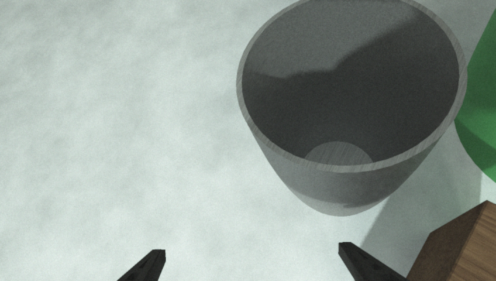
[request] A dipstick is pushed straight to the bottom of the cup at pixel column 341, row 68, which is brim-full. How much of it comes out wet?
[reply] 0.153 m
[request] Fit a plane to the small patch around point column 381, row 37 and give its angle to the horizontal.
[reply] 89 deg
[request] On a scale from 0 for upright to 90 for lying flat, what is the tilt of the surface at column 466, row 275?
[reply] 90 deg
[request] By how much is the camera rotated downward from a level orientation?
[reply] 62 deg
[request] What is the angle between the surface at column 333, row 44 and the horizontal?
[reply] 89 deg
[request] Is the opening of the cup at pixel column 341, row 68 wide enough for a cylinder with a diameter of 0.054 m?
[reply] yes
